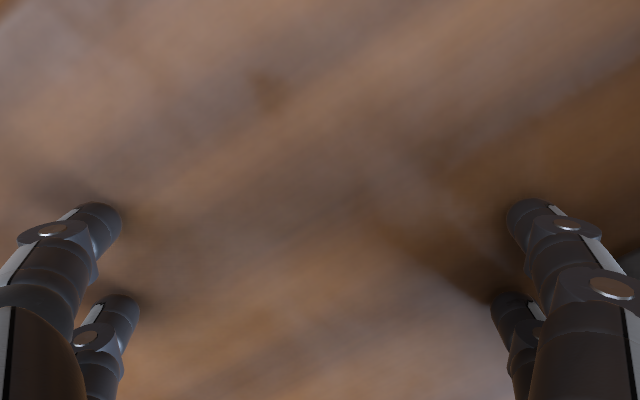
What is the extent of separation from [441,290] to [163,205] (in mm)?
108

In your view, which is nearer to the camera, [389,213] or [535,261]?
[535,261]

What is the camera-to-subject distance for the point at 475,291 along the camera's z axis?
0.470ft

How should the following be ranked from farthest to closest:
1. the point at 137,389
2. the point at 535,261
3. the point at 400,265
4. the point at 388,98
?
the point at 137,389, the point at 400,265, the point at 388,98, the point at 535,261

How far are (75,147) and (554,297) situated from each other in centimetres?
14.3

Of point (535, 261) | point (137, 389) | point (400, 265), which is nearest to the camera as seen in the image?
point (535, 261)

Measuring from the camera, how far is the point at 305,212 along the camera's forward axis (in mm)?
131

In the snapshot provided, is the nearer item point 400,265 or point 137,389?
point 400,265

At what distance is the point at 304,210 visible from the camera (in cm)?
13.1

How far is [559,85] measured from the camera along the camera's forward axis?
11.7 centimetres

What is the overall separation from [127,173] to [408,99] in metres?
0.10

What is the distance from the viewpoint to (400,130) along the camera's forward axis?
12.1 cm

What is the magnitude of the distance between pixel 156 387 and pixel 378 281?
107 millimetres

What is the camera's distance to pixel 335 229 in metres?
0.13

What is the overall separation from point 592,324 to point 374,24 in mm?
93

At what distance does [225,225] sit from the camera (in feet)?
0.44

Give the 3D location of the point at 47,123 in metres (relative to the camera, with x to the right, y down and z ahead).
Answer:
(-0.089, -0.025, 0.120)

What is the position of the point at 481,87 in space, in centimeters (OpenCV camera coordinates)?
(5.1, -3.6, 11.7)

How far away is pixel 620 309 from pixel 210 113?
114 mm

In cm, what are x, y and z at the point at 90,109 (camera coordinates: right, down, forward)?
(-7.4, -2.9, 11.8)

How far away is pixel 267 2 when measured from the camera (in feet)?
0.35

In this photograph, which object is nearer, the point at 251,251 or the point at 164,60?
the point at 164,60

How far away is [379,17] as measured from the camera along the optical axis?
4.31 inches
